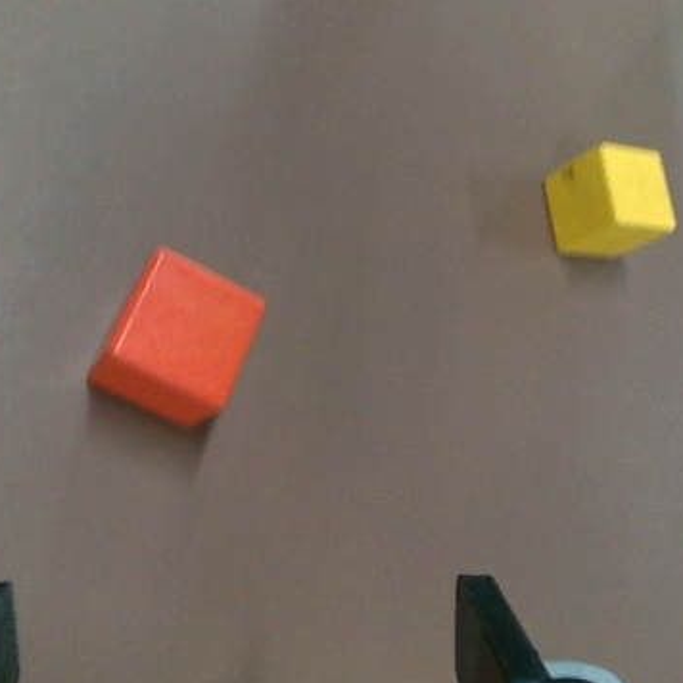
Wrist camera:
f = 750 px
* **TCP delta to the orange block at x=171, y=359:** left by 3.4 cm, up by 3.3 cm and forward by 12.7 cm
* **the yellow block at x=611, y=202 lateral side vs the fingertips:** right
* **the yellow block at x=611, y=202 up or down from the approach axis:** up
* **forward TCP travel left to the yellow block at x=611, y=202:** 26.4 cm
